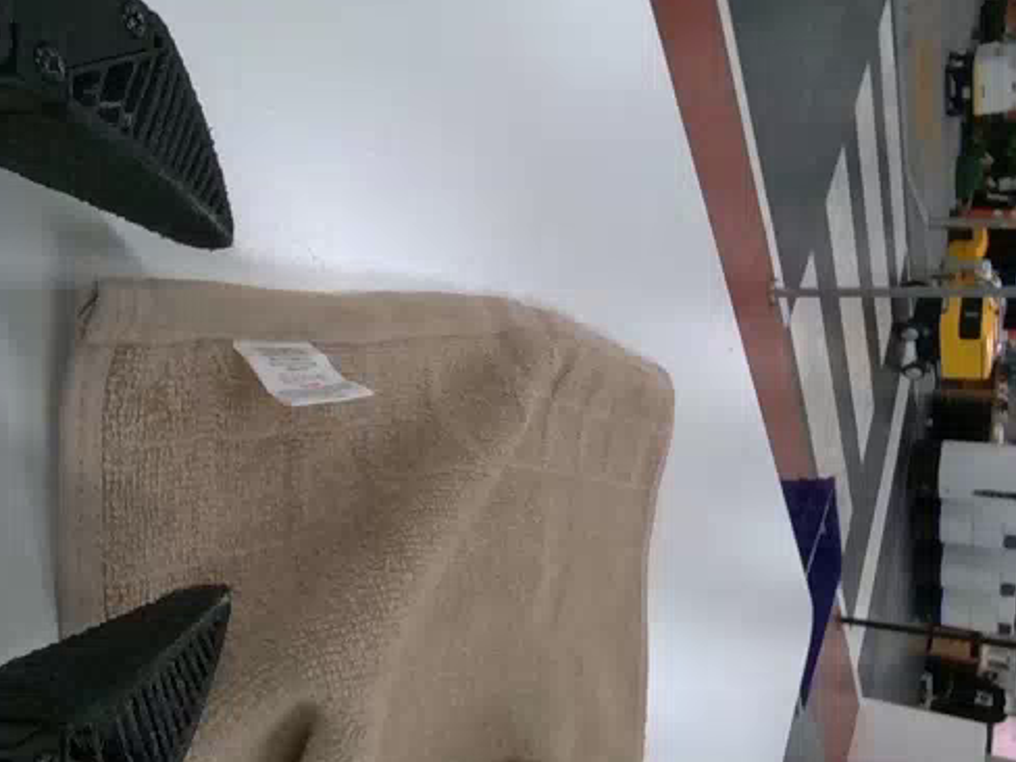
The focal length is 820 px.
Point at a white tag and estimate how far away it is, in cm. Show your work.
Location: (305, 371)
Edge pixels: (302, 407), (304, 342)
Span in pixels = √((304 − 302)² + (407 − 342)²) = 65 px
True span ≈ 1.9 cm
Distance from the camera = focal length × true span / span in pixels = 820 × 1.9 / 65 = 24.0 cm
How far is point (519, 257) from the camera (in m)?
0.322
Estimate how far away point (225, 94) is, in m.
0.205
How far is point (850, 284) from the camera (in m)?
5.094
